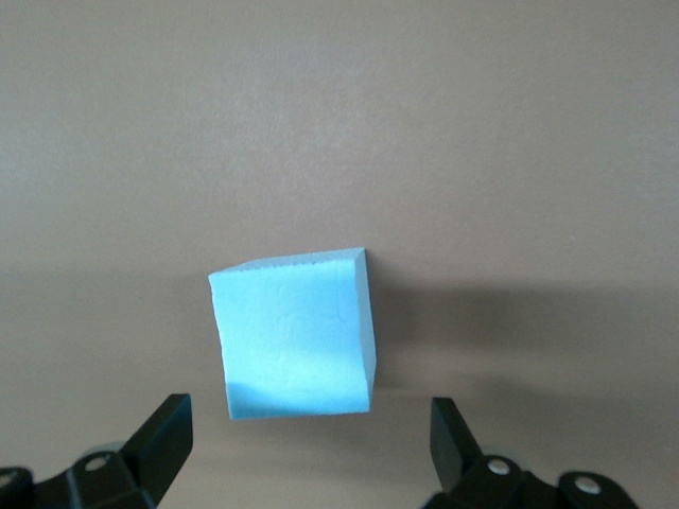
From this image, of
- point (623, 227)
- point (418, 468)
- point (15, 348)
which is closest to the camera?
point (623, 227)

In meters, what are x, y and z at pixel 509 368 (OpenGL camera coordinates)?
(0.087, -0.059, -0.213)

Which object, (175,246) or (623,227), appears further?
(175,246)

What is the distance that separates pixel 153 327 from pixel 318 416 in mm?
107

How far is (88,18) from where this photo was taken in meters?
0.22

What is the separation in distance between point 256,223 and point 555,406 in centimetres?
18.4

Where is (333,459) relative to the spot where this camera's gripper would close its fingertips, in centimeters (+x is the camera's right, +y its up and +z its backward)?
(0.6, -5.4, -6.5)

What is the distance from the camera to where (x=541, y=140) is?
0.662 feet

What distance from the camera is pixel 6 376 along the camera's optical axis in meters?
0.25

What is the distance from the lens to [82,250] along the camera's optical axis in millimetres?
235

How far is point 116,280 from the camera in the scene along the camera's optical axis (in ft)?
0.77

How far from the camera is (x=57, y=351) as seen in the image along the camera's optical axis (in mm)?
243

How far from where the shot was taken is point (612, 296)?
0.669ft

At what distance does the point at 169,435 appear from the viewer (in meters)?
0.13

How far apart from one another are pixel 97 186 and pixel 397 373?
0.649 feet

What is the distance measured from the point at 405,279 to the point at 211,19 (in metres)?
0.17

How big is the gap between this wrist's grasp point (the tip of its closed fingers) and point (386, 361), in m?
0.07

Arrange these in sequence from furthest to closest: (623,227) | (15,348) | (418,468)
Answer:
(15,348) > (418,468) > (623,227)

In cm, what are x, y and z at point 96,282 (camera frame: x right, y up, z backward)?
(-14.3, -1.5, -23.6)

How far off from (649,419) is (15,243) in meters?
0.36

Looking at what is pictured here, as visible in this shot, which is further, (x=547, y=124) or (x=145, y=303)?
(x=145, y=303)

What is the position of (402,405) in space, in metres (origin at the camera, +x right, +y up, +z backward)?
(0.033, -0.081, -0.222)

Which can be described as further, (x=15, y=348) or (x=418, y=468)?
(x=15, y=348)

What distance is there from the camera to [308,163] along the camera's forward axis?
0.21 meters

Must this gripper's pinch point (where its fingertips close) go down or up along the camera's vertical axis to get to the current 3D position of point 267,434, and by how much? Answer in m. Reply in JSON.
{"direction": "down", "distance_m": 0.041}

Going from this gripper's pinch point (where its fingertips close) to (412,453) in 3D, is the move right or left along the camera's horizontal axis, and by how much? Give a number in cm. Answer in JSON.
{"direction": "right", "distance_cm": 4.9}

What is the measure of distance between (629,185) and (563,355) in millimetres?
91
